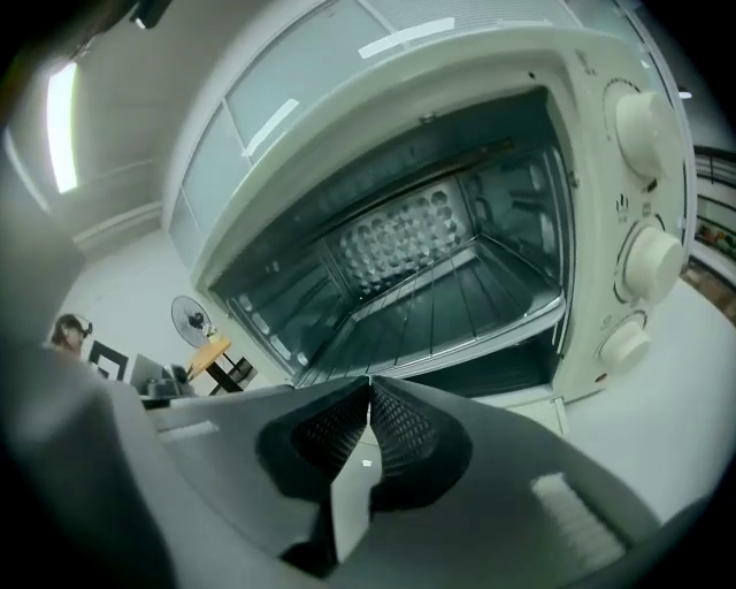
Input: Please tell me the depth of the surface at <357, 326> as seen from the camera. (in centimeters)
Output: 34.5 cm
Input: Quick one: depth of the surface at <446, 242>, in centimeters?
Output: 28.9 cm
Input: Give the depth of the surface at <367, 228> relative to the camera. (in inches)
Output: 12.5 in
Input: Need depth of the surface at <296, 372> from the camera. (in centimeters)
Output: 24.2 cm
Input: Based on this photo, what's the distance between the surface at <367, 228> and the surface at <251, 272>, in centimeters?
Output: 21.3 cm
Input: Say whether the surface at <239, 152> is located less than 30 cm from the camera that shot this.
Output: No
